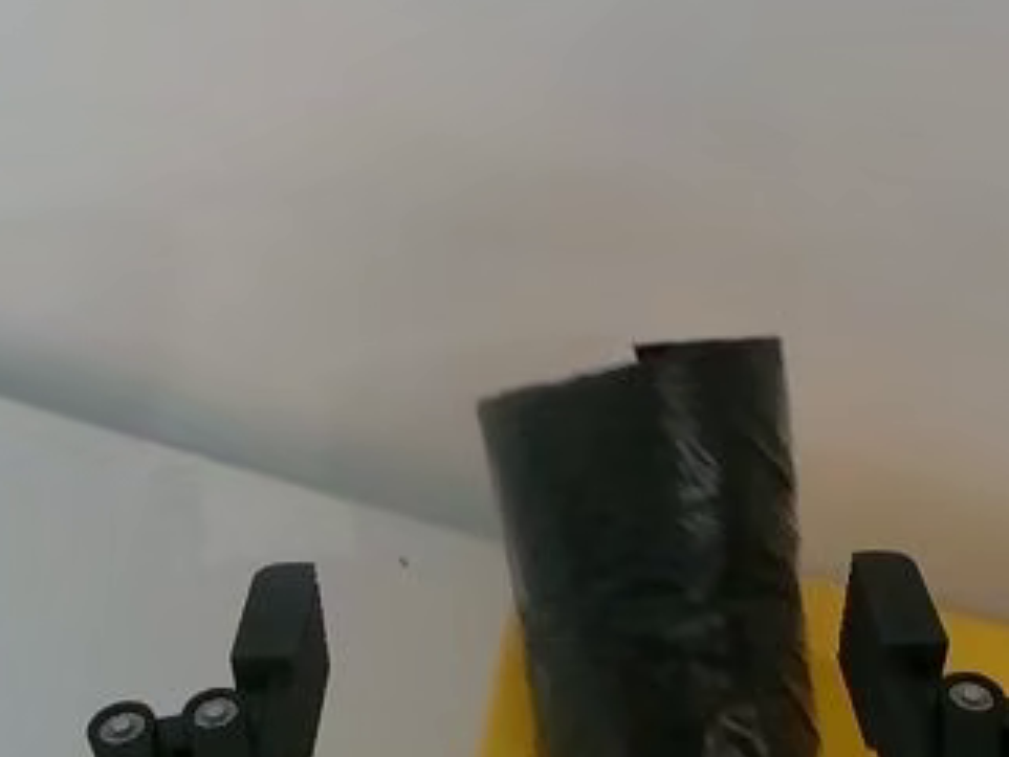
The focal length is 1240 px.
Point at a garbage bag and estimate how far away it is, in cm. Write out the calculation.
Location: (652, 529)
Edges: (523, 629), (799, 604)
Size in pixels = √((799 − 523)² + (629 − 604)²) = 277 px
Real size ≈ 4.2 cm
Depth = focal length × real size / size in pixels = 1240 × 4.2 / 277 = 18.8 cm
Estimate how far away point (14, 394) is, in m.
0.339
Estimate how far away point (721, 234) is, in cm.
22.9
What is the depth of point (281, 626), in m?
0.157
